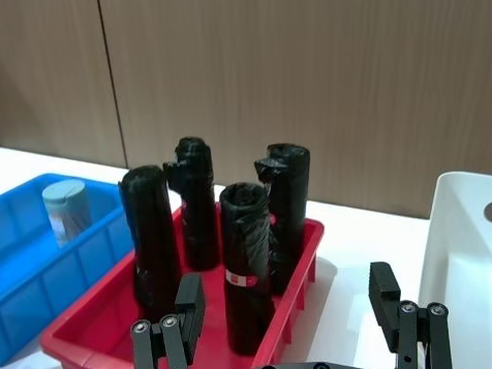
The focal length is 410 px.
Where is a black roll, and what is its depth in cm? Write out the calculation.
Position in the image: (145, 193)
Edge pixels: (135, 246), (175, 240)
Apparent span = √((175 - 135)² + (246 - 240)²) = 40 px
Real span ≈ 3.7 cm
Distance = focal length · real span / apparent span = 410 · 3.7 / 40 = 37.9 cm
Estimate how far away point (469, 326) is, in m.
0.419
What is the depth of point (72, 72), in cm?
72.3
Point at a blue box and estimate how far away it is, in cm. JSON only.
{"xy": [16, 294], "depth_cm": 36.8}
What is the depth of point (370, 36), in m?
0.532
